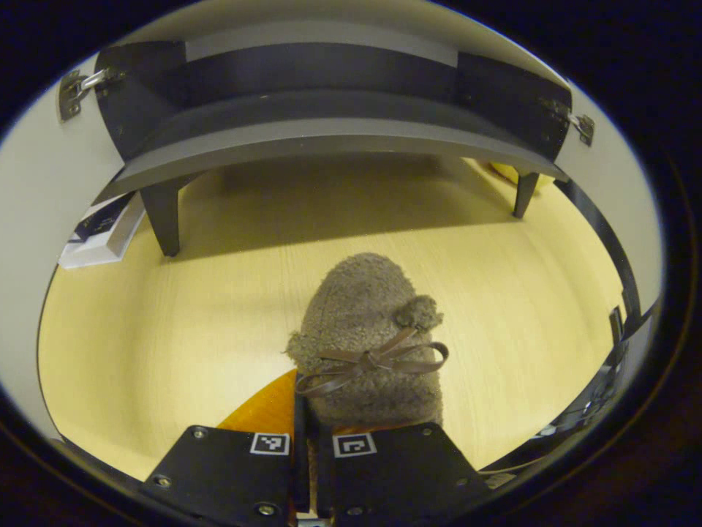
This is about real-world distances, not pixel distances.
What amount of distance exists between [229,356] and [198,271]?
0.099 metres

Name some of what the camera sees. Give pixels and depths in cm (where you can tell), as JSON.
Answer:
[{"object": "white booklet", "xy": [99, 230]}, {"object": "black strap", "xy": [607, 241]}, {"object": "fuzzy grey-brown shoe", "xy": [363, 329]}, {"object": "wooden floor", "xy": [167, 329], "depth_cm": 15.0}, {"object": "dark shoe cabinet", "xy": [315, 132]}]

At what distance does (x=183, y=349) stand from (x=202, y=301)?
53 mm

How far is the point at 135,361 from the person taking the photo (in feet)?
0.411

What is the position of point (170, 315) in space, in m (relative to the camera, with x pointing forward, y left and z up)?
(0.158, 0.159, -0.054)

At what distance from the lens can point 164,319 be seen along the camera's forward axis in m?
0.154

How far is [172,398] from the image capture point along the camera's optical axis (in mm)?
117

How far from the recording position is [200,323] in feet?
0.532

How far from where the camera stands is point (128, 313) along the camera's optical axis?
0.145 metres

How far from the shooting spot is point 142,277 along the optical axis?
0.169 meters

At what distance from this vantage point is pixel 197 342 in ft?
0.498

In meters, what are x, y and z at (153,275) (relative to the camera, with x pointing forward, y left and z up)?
(0.173, 0.196, -0.014)

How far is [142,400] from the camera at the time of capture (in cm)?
10.6
